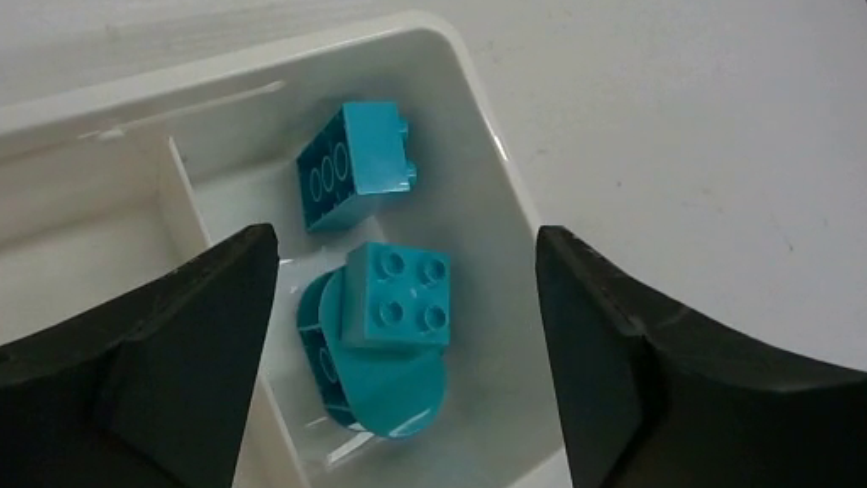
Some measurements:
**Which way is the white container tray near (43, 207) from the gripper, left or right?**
Hmm, left.

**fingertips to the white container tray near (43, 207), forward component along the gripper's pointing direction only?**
Roughly 1.5 in.

